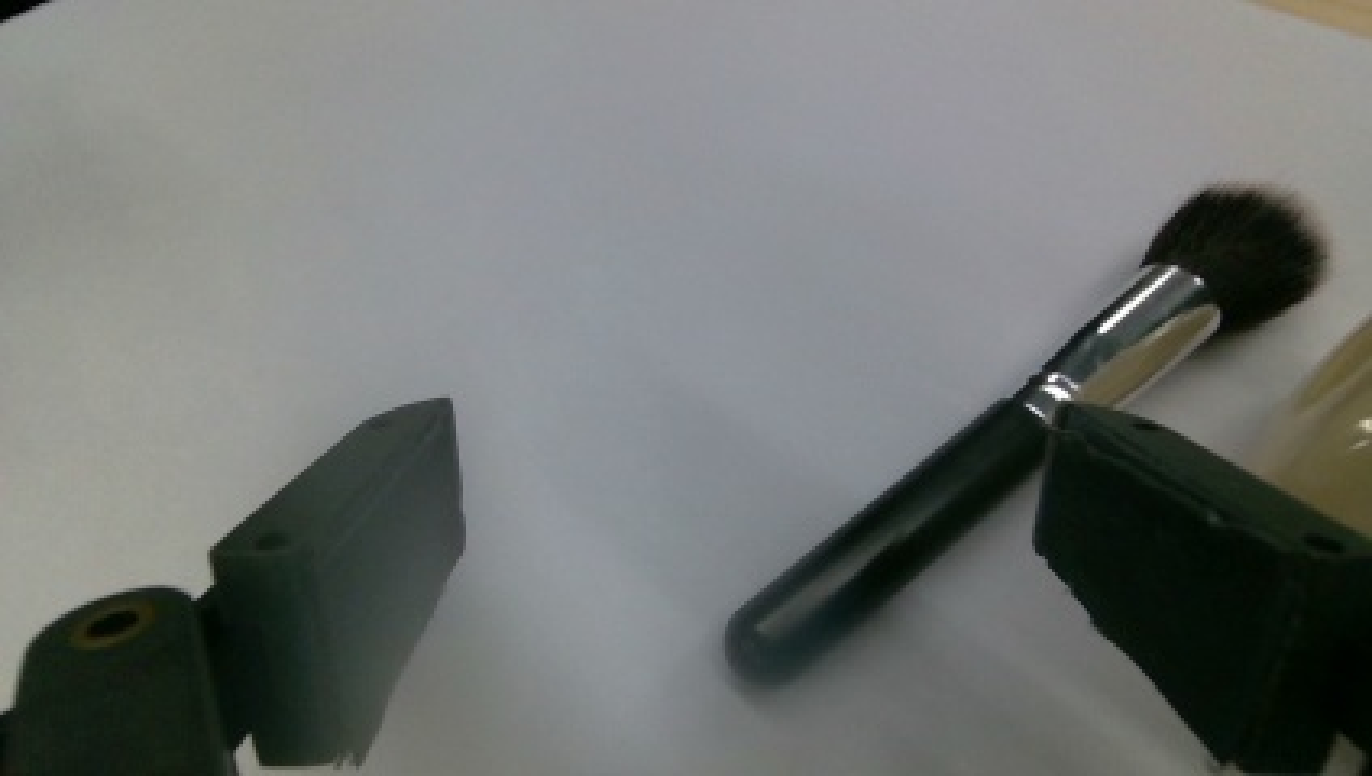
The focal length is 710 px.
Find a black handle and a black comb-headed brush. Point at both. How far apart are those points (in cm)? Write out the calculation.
Black handle: at (868, 557), depth ≈ 13.5 cm
Black comb-headed brush: at (1237, 250), depth ≈ 15.2 cm
Gap in the image plane ≈ 10.5 cm
Depth gap = 15.2 − 13.5 = 1.7 cm
Distance = √(gap in the image plane² + depth gap²) = √(10.5² + 1.7²) = 10.6 cm
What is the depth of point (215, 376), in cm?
19.6
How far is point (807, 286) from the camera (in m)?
0.189
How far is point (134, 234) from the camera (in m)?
0.232
